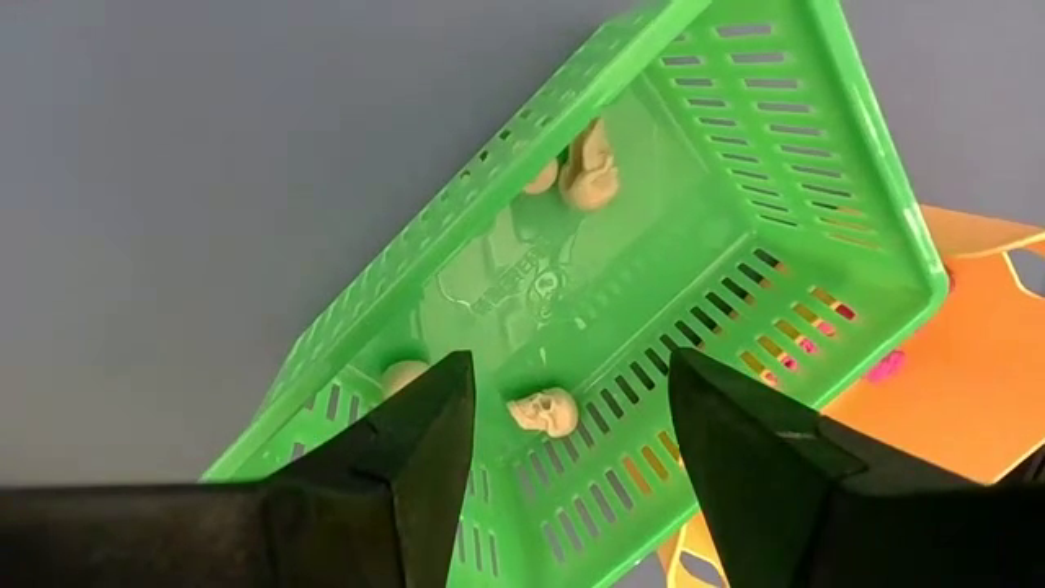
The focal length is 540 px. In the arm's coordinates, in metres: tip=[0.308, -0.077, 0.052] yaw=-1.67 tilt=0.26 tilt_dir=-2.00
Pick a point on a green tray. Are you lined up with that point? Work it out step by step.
Green tray: pixel (756, 258)
Going straight down, the gripper lands at: (507, 275)
Offset right in the image ≈ 0.082 m
Offset up in the image ≈ -0.001 m
Image right, in the arm's axes = (cos(yaw), sin(yaw)) = (cos(-1.67), sin(-1.67)) = (-0.099, -0.995)
Image up, in the arm's axes = (-sin(yaw), cos(yaw)) = (0.995, -0.099)
Move = offset right · image right + offset up · image up = 0.082 · (-0.099, -0.995) + (-0.001) · (0.995, -0.099) = (-0.009, -0.081) m
Goal = tip + move = (0.308, -0.077) + (-0.009, -0.081) = (0.299, -0.158) m
Length of the move = √((-0.009)² + (-0.081)²) = 0.081 m
Lined up (within 0.02 m)? 0.081 ≥ 0.02, so no
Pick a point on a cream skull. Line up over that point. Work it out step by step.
Cream skull: pixel (546, 410)
Going straight down, the gripper lands at: (507, 275)
Offset right in the image ≈ 0.011 m
Offset up in the image ≈ -0.045 m
Image right, in the arm's axes = (cos(yaw), sin(yaw)) = (cos(-1.67), sin(-1.67)) = (-0.099, -0.995)
Image up, in the arm's axes = (-sin(yaw), cos(yaw)) = (0.995, -0.099)
Move = offset right · image right + offset up · image up = 0.011 · (-0.099, -0.995) + (-0.045) · (0.995, -0.099) = (-0.046, -0.006) m
Goal = tip + move = (0.308, -0.077) + (-0.046, -0.006) = (0.262, -0.083) m
Length of the move = √((-0.046)² + (-0.006)²) = 0.046 m
Already lined up (within 0.02 m)? 0.046 ≥ 0.02, so no
